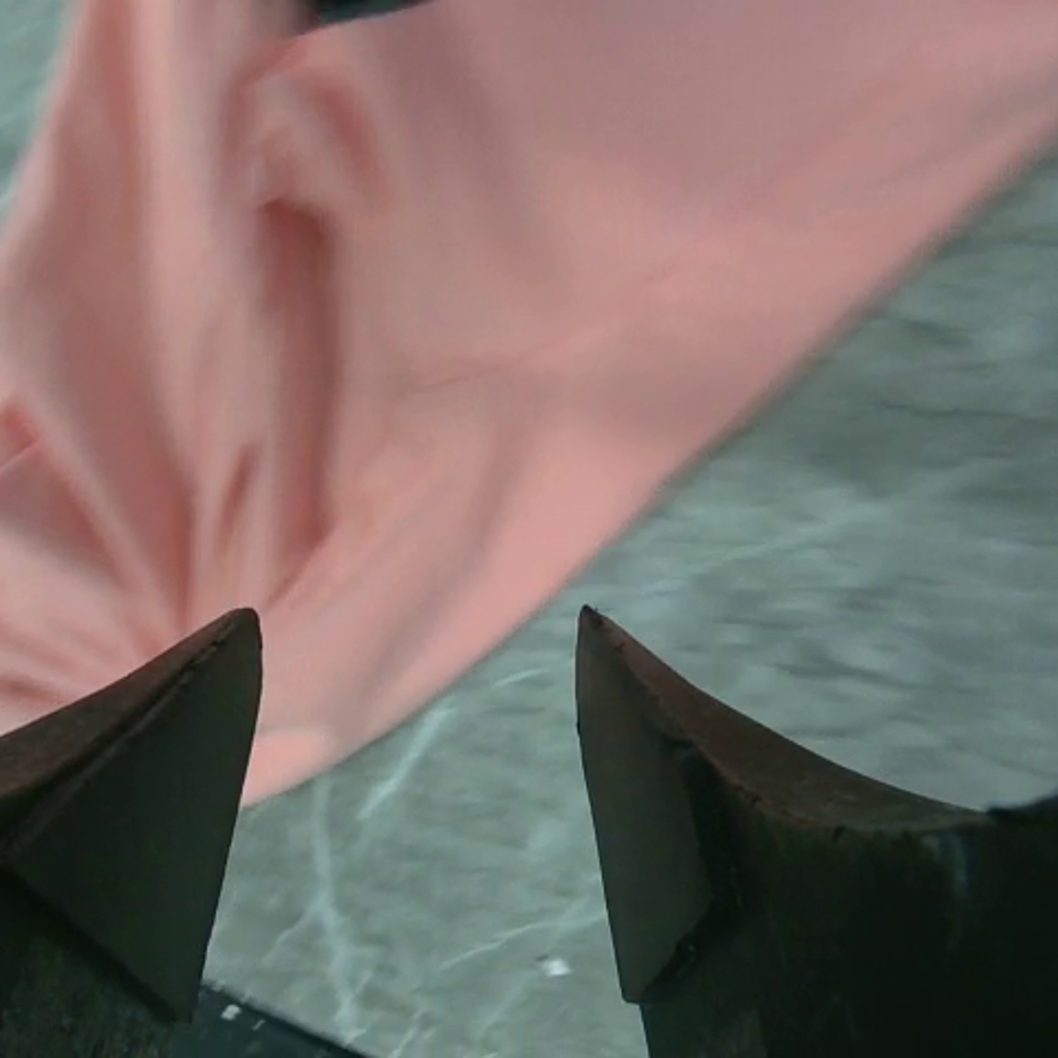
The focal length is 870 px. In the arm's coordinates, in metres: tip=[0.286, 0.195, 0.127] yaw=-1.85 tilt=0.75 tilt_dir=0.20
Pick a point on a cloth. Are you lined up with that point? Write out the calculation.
Cloth: pixel (347, 325)
Where the gripper would land, going straight down: (588, 507)
Error right in the picture ≈ -0.075 m
Error up in the picture ≈ 0.052 m
Picture right, in the arm's axes = (cos(yaw), sin(yaw)) = (cos(-1.85), sin(-1.85)) = (-0.276, -0.961)
Picture up, in the arm's axes = (-sin(yaw), cos(yaw)) = (0.961, -0.276)
Move = error right × picture right + error up × picture up = -0.075 × (-0.276, -0.961) + 0.052 × (0.961, -0.276) = (0.071, 0.058) m
Goal = tip + move = (0.286, 0.195) + (0.071, 0.058) = (0.357, 0.253) m
Length of the move = √(0.071² + 0.058²) = 0.092 m
Lined up (within 0.02 m)? 0.092 ≥ 0.02, so no
